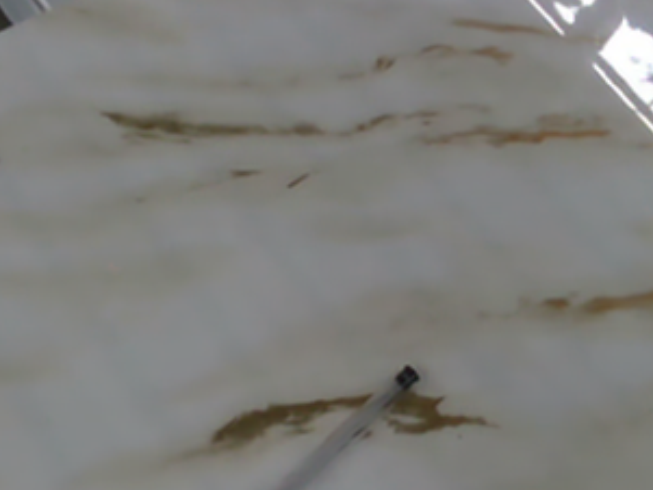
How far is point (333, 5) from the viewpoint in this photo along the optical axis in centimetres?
48.4

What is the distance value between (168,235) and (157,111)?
6.3 cm

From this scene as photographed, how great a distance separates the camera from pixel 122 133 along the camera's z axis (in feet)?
1.449

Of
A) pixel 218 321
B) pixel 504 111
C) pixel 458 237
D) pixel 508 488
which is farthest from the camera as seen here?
pixel 504 111

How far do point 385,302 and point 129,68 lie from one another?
0.531 ft

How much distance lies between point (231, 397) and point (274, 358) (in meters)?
0.024

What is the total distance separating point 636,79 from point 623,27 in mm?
31

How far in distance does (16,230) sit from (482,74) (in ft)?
0.736

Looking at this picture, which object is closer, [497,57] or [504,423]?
[504,423]

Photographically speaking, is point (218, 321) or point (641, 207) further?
point (641, 207)

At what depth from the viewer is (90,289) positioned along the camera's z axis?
405mm

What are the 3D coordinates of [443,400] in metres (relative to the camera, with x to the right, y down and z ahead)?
(0.048, 0.063, 0.394)

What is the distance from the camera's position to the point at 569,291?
421 millimetres

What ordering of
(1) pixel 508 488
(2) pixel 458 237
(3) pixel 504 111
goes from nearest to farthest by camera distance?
1. (1) pixel 508 488
2. (2) pixel 458 237
3. (3) pixel 504 111

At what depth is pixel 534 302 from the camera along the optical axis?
0.417 metres

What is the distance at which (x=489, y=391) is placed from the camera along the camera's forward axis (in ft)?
1.301

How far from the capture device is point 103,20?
46.9cm

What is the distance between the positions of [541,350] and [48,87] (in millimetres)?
246

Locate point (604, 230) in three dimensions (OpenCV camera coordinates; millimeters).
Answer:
(124, -6, 436)

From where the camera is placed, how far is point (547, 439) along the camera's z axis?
1.275 feet

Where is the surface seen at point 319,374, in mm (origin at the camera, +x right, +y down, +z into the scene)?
(-3, 52, 395)

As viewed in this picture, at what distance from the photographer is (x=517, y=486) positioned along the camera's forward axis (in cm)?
37.9
